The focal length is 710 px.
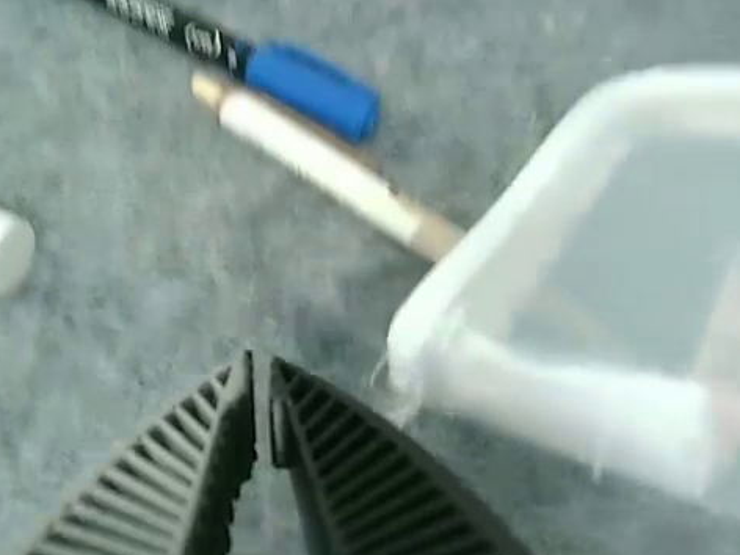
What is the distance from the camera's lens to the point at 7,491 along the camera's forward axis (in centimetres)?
17.3

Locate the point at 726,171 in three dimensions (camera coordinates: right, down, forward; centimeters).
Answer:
(10.2, -3.0, 21.0)

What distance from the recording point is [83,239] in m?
0.20

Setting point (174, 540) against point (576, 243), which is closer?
point (174, 540)

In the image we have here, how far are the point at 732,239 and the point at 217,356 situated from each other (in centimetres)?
14.5

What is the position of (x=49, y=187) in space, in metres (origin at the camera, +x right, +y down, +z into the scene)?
(-0.096, -0.027, 0.209)

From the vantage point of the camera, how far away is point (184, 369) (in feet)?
0.61

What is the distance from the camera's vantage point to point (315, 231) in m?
0.20

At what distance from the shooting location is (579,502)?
178mm

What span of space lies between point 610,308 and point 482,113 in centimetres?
7.4

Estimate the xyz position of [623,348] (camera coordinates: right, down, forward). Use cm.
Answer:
(6.5, 1.8, 18.6)

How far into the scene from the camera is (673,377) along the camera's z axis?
18.4 cm

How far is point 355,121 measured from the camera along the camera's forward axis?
0.21m

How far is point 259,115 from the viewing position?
0.680ft

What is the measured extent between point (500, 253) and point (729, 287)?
62mm

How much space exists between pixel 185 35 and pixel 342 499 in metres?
0.17

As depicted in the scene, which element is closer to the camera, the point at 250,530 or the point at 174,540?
the point at 174,540

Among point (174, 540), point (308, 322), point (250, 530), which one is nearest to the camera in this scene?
point (174, 540)

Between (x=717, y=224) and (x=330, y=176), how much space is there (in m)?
0.11

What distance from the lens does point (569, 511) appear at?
17.7 centimetres

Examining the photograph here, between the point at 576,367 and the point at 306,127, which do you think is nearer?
the point at 576,367

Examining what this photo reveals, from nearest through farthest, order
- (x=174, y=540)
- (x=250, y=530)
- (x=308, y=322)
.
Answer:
1. (x=174, y=540)
2. (x=250, y=530)
3. (x=308, y=322)
